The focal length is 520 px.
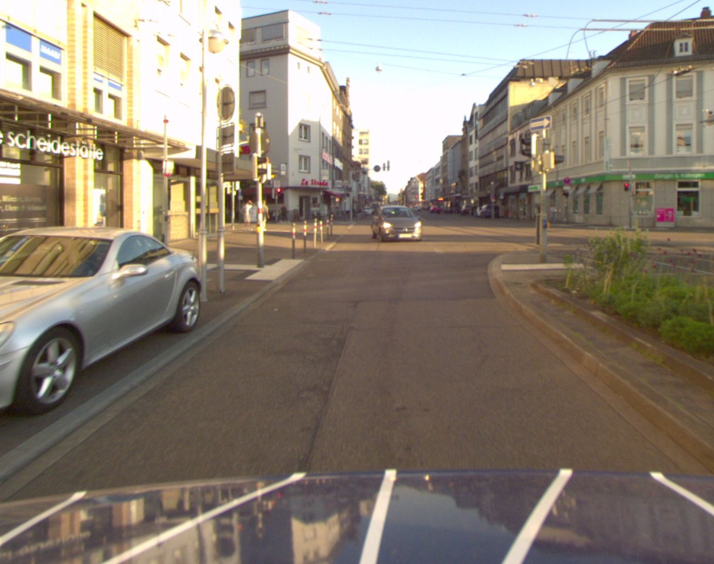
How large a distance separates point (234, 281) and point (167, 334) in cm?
526

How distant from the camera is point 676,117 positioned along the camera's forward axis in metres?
32.8

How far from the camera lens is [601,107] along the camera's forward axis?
36.6 m

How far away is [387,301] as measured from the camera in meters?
8.99

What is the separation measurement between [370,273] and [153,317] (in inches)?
280

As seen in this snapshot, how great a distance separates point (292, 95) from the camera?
4723 centimetres

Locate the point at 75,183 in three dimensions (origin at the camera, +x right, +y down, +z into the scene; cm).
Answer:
(-657, -237, 1245)

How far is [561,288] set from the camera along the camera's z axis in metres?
8.75

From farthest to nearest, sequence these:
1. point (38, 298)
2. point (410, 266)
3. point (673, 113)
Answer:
point (673, 113)
point (410, 266)
point (38, 298)

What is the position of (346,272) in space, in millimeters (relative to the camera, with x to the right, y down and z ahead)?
(-214, -272, 12610)

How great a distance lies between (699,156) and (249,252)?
31.6 metres

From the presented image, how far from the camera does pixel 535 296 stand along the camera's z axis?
8.19 meters

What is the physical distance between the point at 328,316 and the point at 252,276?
4490 millimetres

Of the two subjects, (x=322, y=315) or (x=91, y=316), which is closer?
(x=91, y=316)

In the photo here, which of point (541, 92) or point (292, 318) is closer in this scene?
point (292, 318)

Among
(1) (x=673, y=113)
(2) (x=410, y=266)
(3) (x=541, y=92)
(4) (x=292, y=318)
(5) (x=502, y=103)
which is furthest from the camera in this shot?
(5) (x=502, y=103)

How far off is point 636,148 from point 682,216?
5567 millimetres

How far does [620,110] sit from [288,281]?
32.8 meters

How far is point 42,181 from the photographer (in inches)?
538

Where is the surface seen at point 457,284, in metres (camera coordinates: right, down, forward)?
(2.02, 0.03, 10.21)

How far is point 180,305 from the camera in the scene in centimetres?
632

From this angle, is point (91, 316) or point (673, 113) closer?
point (91, 316)

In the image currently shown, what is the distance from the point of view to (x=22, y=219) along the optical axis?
1141cm
